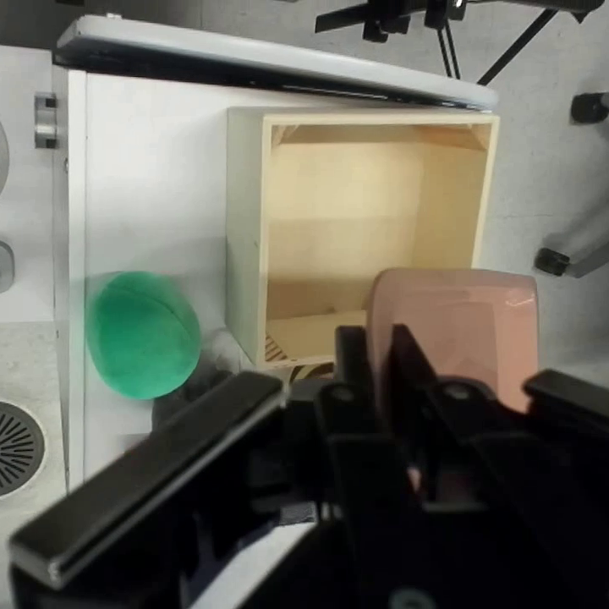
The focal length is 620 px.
For this image, determine the depth of the wooden box at (358,187). -> 15.1 inches
Give your best guess for how wide the green ball-like plush at (144,339) is. -> 2.3 inches
Estimate, in the real 3D scene, the distance from the green ball-like plush at (144,339) to the wooden box at (358,187). -> 6.5 inches
